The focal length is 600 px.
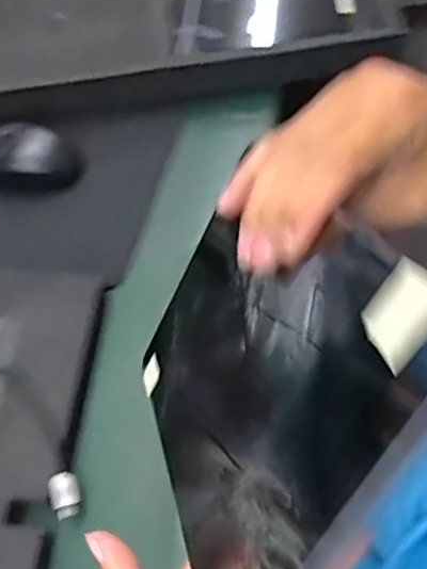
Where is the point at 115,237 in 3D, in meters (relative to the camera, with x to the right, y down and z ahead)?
(-0.092, -0.040, 0.603)

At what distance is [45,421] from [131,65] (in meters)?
0.355

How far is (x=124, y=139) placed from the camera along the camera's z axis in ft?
1.918

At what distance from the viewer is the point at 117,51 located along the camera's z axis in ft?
2.084

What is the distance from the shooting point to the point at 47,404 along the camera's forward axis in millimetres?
444

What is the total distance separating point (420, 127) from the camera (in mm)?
282

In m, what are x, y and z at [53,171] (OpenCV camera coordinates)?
(-0.144, -0.096, 0.588)

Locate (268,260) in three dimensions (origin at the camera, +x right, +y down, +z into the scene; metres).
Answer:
(0.026, -0.009, 0.291)

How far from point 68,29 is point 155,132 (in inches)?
7.28

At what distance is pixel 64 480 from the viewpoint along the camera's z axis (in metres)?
0.410

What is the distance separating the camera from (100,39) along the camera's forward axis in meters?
0.652

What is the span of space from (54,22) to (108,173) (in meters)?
0.210

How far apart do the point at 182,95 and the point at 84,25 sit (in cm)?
15.4

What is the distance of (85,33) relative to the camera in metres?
0.669

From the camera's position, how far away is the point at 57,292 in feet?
1.605

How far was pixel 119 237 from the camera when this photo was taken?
1.982 ft
